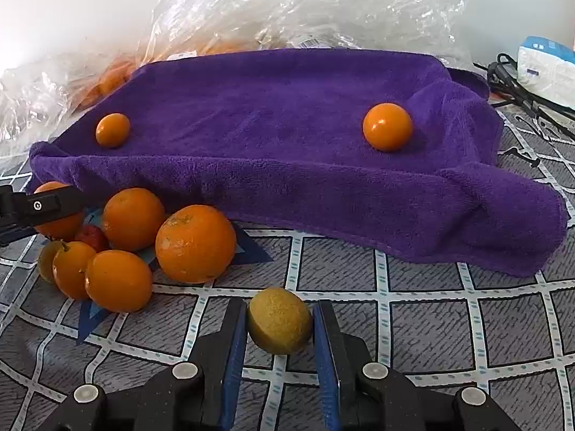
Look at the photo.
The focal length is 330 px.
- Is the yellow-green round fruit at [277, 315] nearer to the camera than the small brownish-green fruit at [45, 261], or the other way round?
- the yellow-green round fruit
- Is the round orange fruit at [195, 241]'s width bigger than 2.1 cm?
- yes
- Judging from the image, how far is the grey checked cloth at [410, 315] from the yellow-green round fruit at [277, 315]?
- roughly 6.2 cm
